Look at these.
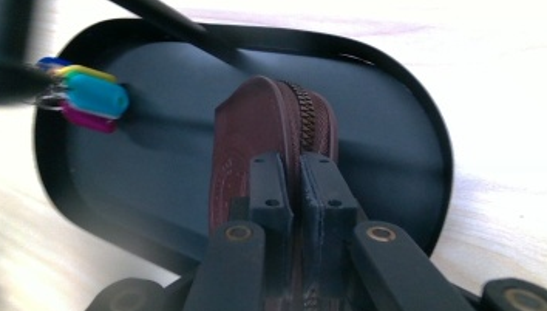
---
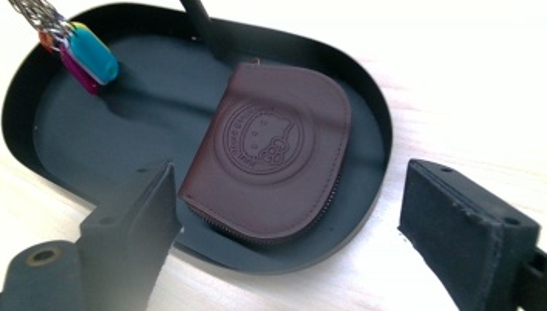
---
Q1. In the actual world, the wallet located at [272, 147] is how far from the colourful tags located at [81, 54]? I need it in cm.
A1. 16.0 centimetres

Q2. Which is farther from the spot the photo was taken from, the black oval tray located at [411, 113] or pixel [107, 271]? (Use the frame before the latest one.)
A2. pixel [107, 271]

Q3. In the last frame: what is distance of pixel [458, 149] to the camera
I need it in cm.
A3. 20.6 centimetres

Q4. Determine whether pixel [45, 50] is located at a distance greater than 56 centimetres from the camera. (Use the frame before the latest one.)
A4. no

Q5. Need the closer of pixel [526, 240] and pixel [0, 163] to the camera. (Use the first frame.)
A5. pixel [526, 240]

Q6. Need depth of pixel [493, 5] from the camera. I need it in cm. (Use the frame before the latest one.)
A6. 17.7 centimetres

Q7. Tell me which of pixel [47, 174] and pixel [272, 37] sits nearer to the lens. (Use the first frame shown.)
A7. pixel [272, 37]

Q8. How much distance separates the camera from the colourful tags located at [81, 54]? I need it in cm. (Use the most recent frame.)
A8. 23.7 centimetres

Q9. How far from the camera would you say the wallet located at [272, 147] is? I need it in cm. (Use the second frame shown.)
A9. 19.5 centimetres

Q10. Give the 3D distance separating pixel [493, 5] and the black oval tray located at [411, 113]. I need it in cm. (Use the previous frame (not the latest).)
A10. 6.7 centimetres

